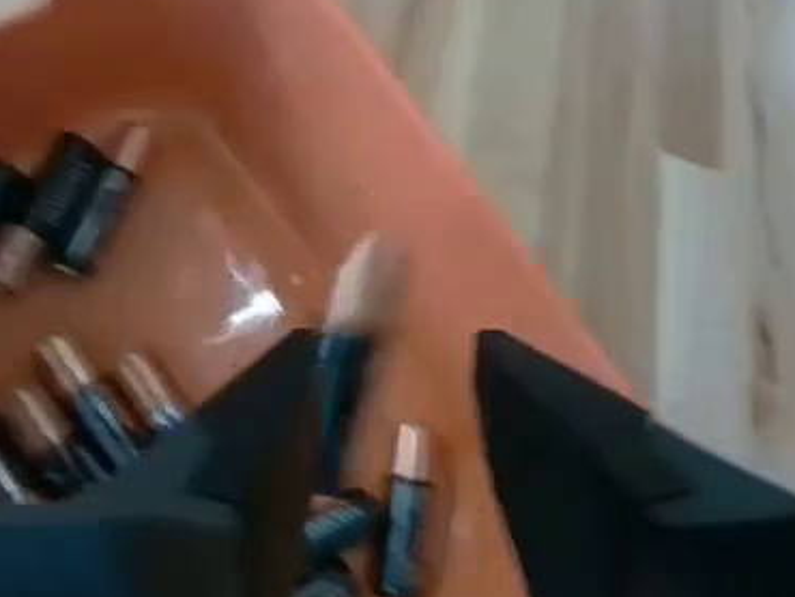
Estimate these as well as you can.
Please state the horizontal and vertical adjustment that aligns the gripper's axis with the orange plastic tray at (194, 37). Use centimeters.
Jog 5.4 cm left and 4.3 cm up.
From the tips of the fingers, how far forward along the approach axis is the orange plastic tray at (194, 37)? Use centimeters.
Roughly 11.5 cm ahead of the tips.
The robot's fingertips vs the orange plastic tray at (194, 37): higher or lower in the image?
The robot's fingertips are lower in the image.
